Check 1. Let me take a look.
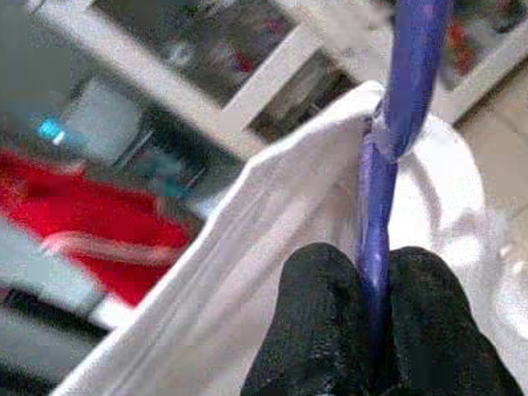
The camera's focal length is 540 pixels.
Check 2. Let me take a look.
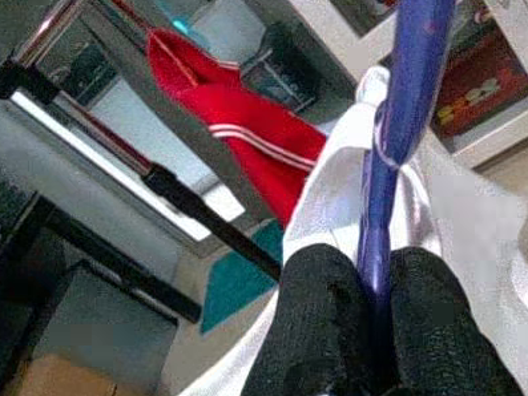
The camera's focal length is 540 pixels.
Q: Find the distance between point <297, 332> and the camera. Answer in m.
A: 0.067 metres.
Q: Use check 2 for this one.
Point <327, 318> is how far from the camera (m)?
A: 0.068 metres.
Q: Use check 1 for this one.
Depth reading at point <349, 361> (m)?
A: 0.063 metres.
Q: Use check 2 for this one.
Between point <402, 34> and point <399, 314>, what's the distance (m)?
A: 0.038 metres.
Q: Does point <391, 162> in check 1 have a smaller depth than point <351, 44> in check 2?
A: Yes.
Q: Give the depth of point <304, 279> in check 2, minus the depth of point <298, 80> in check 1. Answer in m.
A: -1.070 metres.
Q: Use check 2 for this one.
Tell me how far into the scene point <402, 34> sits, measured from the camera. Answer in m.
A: 0.065 metres.
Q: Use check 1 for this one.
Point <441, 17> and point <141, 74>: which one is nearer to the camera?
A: Point <441, 17>.
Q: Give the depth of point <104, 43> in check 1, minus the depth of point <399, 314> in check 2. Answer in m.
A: 0.970 metres.
